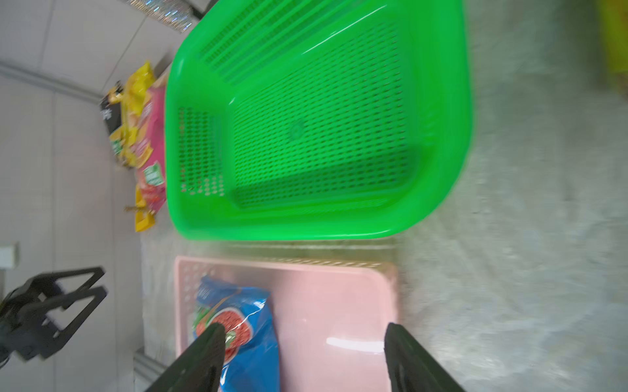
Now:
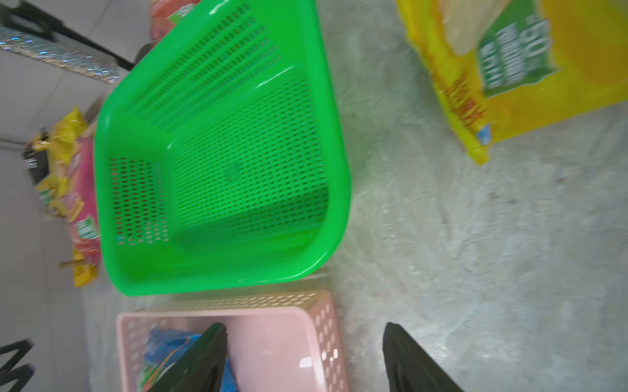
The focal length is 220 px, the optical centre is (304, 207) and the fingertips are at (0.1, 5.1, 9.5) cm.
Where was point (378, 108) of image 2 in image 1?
[491, 55]
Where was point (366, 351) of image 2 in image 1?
[431, 334]
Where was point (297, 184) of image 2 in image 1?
[370, 145]
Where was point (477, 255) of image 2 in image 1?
[612, 244]
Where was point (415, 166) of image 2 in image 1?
[534, 128]
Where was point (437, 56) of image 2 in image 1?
out of view
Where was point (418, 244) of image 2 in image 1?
[522, 223]
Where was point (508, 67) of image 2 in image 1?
out of view
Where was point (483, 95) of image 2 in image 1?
out of view
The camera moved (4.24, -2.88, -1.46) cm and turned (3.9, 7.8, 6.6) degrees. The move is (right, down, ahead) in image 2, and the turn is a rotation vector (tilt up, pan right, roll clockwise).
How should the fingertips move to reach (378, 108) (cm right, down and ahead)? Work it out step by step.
Same point in image 1: (491, 55)
Lens distortion: small
With the camera's turn undone = (491, 55) rotated by (-3.9, -7.8, -6.6) degrees = (423, 72)
Disparity in x = 423 − 378 = 45 px
Pixels from centre = 423 − 304 = 119 px
Depth = (focal length × move right − pixels from centre × move ahead) / disparity = (220 × 4.24 − 119 × (-1.46)) / 45 = (932.8 − (-173.74)) / 45 = 1106.54 / 45 = 24.6 cm
Right of the camera ≈ 8.3 cm
Down from the camera ≈ -10.4 cm
From the fingertips = (right, down, depth) − fingertips = (8.3, -10.4, 24.6) − (0.1, 5.1, 9.5) = (8.2, -15.5, 15.1) cm
Between the fingers? no
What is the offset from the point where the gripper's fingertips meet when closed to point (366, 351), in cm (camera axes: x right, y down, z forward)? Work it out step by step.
Same point in image 1: (431, 334)
Lens distortion: small
With the camera's turn undone = (431, 334) rotated by (-3.9, -7.8, -6.6) degrees = (412, 331)
Disparity in x = 412 − 366 = 46 px
Pixels from centre = 412 − 304 = 108 px
Depth = (focal length × move right − pixels from centre × move ahead) / disparity = (220 × 4.24 − 108 × (-1.46)) / 46 = (932.8 − (-157.68)) / 46 = 1090.48 / 46 = 23.7 cm
Right of the camera ≈ 6.7 cm
Down from the camera ≈ 14.5 cm
From the fingertips = (right, down, depth) − fingertips = (6.7, 14.5, 23.7) − (0.1, 5.1, 9.5) = (6.6, 9.4, 14.2) cm
Between the fingers? no
